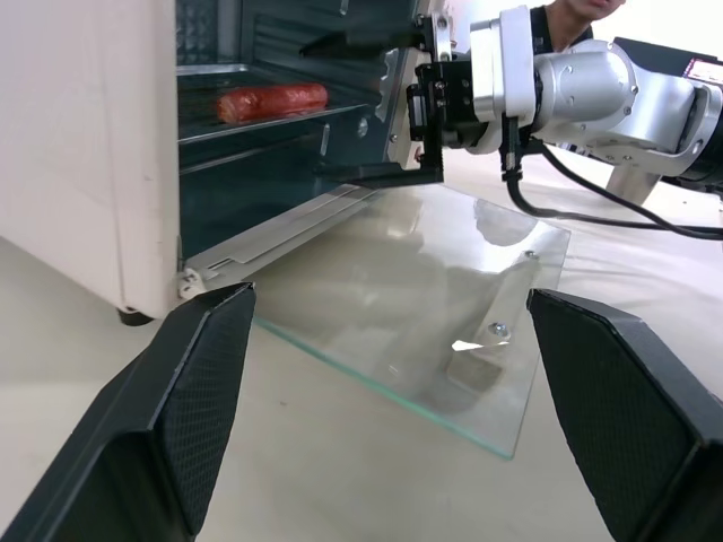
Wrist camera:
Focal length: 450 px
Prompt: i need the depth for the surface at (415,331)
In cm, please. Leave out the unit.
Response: 27.7

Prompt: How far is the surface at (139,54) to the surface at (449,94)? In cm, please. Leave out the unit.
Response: 19.1

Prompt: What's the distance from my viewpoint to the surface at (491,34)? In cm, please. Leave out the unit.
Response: 24.5

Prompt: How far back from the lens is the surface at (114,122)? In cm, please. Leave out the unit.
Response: 14.9

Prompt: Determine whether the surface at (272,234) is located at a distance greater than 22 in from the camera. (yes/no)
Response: no

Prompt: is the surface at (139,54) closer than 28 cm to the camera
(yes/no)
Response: yes

